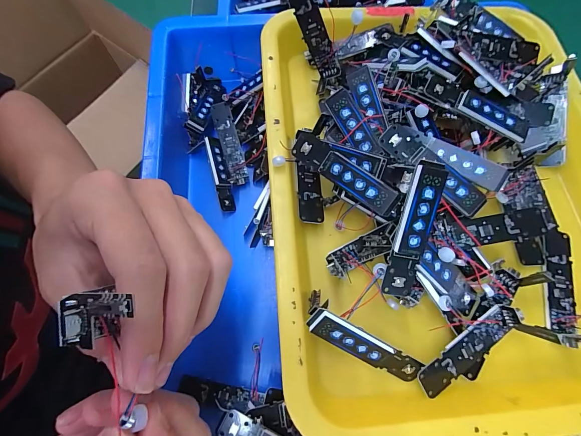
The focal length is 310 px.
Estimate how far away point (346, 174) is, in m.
0.201
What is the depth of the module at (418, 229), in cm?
17.5
